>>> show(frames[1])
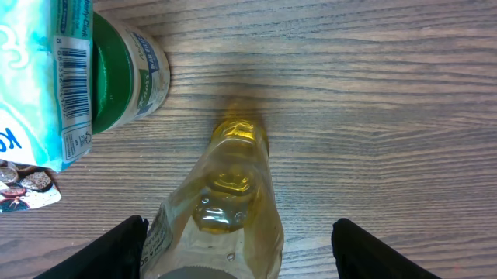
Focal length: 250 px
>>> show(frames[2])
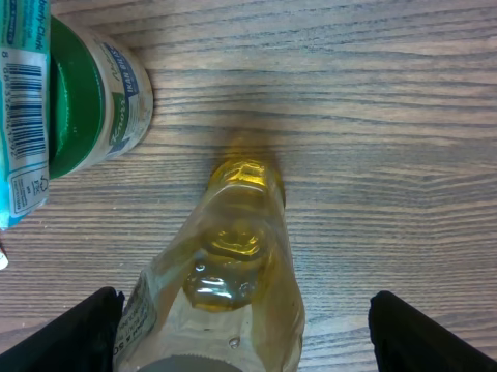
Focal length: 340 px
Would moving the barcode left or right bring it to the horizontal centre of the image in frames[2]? right
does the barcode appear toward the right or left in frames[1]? left
